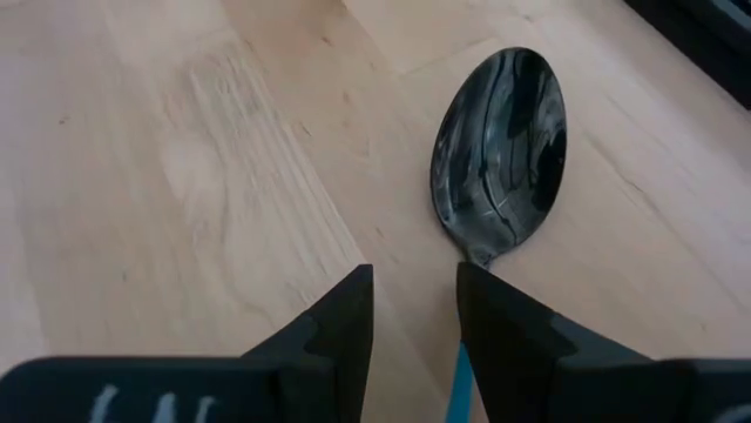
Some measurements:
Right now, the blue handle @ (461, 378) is 29 millimetres from the gripper tips.
